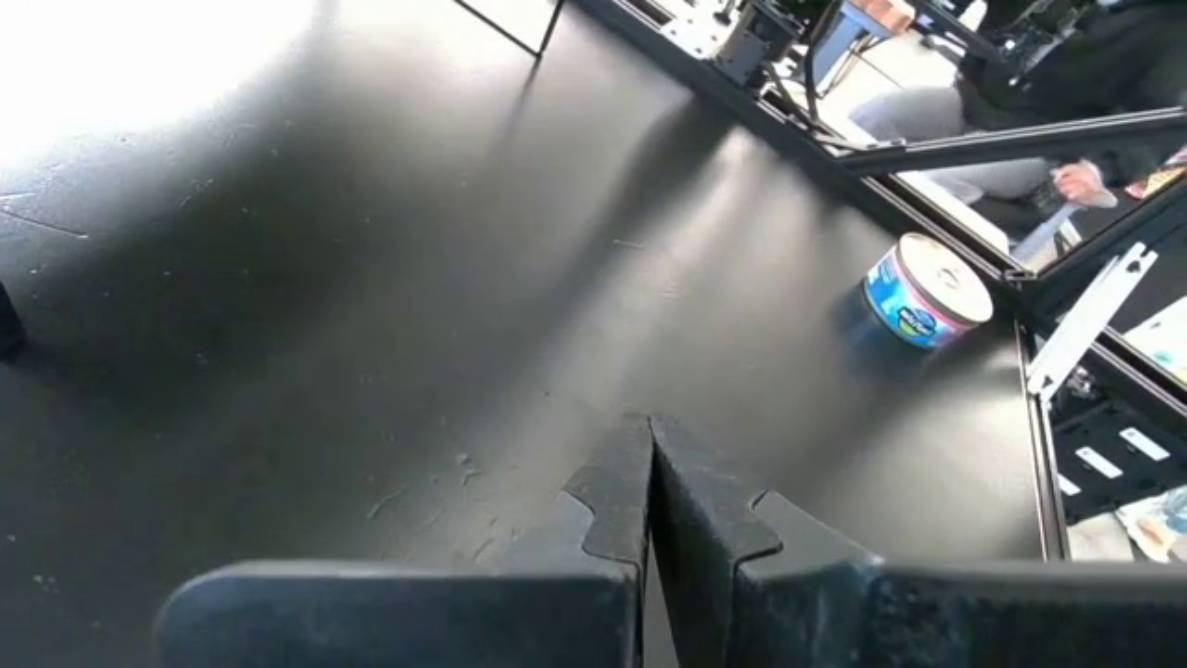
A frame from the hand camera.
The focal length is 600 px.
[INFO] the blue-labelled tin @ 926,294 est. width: 8 cm.
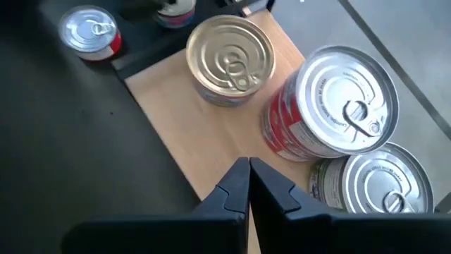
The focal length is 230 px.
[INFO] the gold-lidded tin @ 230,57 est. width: 8 cm.
